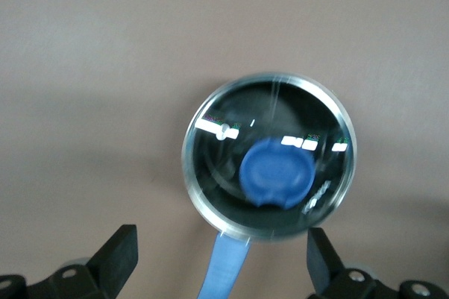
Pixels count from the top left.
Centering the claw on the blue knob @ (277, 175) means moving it 4.0 cm right and 2.2 cm up.
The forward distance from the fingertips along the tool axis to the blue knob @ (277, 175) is 7.7 cm.
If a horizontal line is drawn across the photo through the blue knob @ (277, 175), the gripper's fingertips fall below it.
